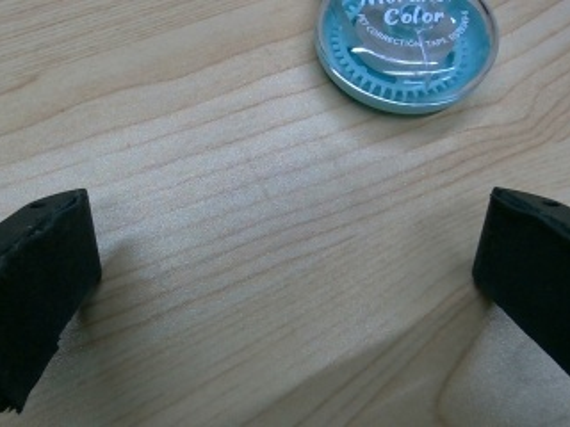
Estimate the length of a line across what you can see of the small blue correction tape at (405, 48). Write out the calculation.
Physical span ≈ 4.9 cm
Edge pixels: (319, 56), (494, 56)
Span in the image = 494 − 319 = 175 px
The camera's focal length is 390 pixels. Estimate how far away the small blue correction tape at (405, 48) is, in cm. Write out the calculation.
Distance from the camera = focal length × physical span ÷ span in the image = 390 × 4.9 ÷ 175 = 10.9 cm
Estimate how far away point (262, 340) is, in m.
0.089
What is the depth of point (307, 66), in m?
0.119
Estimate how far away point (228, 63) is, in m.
0.120
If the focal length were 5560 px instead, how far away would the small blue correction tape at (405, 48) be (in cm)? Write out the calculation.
Distance from the camera = focal length × physical span ÷ span in the image = 5560 × 4.9 ÷ 175 = 155.7 cm
